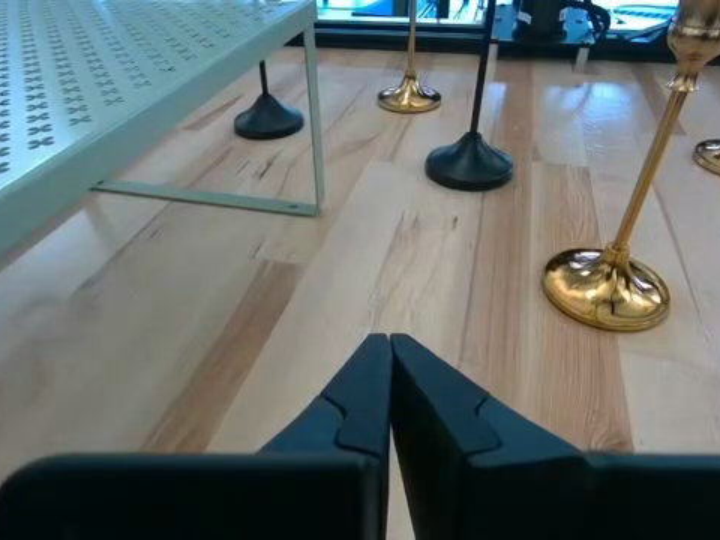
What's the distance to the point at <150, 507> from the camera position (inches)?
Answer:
1.4 inches
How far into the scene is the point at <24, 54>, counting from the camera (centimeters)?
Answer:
21.3 centimeters
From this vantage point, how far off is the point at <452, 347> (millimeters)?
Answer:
262 millimeters
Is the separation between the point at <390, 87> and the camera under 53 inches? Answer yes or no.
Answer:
yes
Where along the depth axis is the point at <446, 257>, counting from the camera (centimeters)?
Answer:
32.2 centimeters
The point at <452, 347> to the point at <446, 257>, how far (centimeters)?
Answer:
7.8 centimeters
